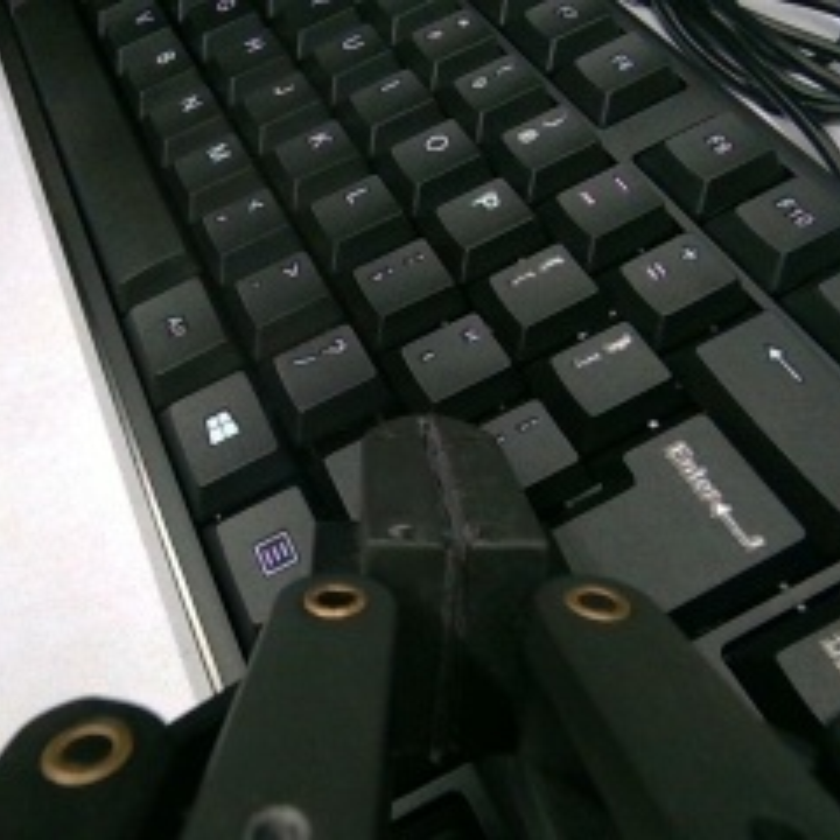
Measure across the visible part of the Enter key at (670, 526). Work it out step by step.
Real size ≈ 2.0 cm
Opposite edges: (634, 484), (737, 603)
Size in the image = sqrt((737 - 634)^2 + (603 - 484)^2) = 157 px
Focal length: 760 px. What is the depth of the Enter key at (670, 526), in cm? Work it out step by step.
Distance from the camera = focal length * real size / size in the image = 760 * 2.0 / 157 = 9.7 cm
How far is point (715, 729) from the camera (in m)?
0.053
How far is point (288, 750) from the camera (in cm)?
5.2
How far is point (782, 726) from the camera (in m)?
0.092
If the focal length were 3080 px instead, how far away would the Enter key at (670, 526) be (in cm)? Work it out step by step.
Distance from the camera = focal length * real size / size in the image = 3080 * 2.0 / 157 = 39.2 cm
